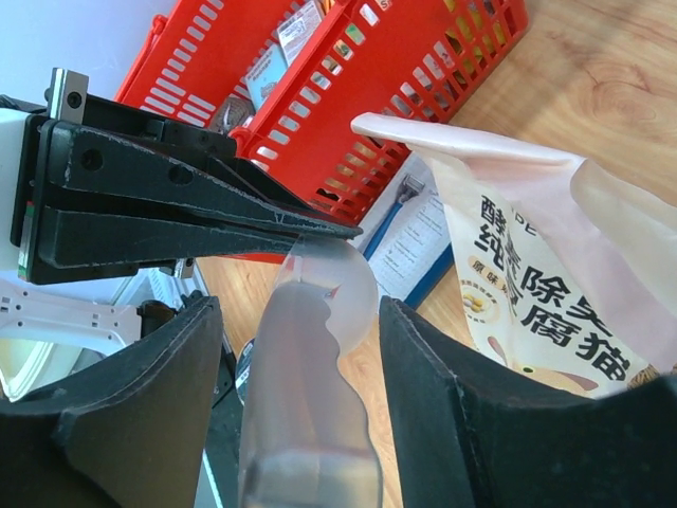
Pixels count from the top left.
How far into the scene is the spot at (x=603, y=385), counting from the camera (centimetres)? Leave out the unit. 26.4
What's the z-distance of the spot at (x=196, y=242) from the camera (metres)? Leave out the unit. 0.180
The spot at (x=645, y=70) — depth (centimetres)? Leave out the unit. 43.0
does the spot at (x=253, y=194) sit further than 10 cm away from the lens Yes
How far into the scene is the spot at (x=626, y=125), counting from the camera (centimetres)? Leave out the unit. 42.9
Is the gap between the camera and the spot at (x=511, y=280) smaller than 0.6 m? Yes
